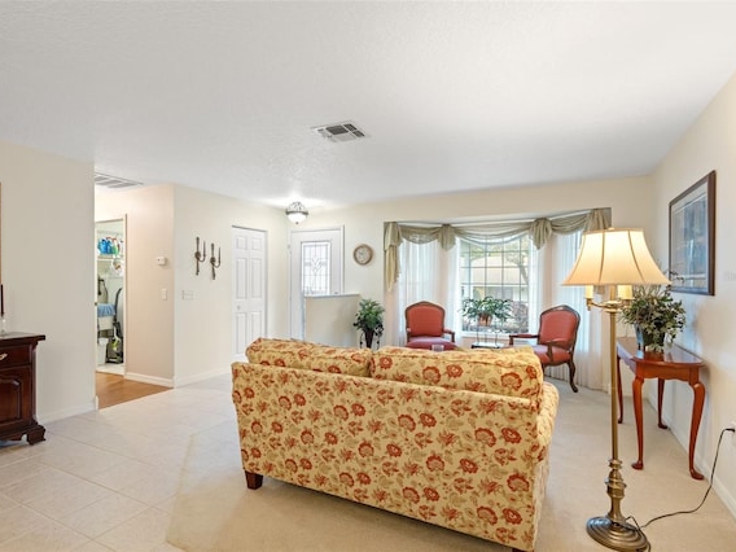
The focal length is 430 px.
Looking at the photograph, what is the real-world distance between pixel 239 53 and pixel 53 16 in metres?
0.78

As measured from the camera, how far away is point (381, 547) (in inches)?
81.8

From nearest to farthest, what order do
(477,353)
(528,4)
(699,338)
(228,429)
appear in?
1. (528,4)
2. (477,353)
3. (699,338)
4. (228,429)

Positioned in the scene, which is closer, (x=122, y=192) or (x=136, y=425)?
(x=136, y=425)

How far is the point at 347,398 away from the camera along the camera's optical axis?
223 centimetres

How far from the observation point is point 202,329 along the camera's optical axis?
213 inches

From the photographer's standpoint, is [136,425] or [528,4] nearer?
[528,4]

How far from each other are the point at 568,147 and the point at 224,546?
374 cm

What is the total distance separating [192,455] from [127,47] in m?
2.62

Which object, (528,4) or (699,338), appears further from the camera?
(699,338)

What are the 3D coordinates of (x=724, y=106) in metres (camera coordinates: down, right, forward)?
(-0.99, 2.08, 2.61)

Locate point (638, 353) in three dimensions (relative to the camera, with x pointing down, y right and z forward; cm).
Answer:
(55, 192, 316)

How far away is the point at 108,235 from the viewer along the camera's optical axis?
6979 millimetres

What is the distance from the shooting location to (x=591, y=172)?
15.1ft

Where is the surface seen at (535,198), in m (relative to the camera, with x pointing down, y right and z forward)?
(-0.92, 2.00, 5.27)

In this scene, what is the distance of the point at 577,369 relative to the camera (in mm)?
5325

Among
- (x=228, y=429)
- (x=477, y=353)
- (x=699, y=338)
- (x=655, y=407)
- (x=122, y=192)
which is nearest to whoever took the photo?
(x=477, y=353)

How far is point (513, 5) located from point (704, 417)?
9.23 feet

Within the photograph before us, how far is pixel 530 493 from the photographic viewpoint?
6.20 feet

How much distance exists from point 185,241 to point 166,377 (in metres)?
1.63

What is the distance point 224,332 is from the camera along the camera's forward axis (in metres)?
5.75

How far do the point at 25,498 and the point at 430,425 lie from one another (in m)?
2.39

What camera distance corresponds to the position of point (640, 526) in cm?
231
